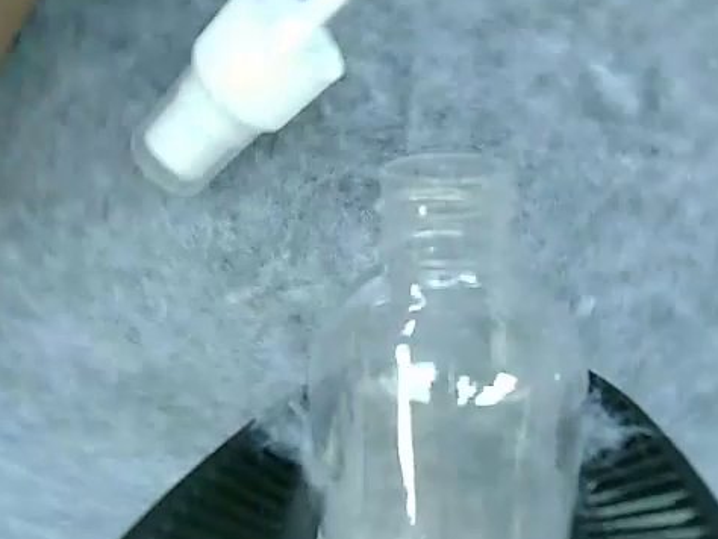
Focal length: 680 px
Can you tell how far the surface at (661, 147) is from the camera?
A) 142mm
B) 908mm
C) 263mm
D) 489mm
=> A
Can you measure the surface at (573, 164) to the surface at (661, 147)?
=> 18mm.
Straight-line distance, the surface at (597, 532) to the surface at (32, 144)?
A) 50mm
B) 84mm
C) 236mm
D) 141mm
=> D
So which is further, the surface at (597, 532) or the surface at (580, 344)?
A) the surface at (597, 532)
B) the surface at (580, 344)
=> B
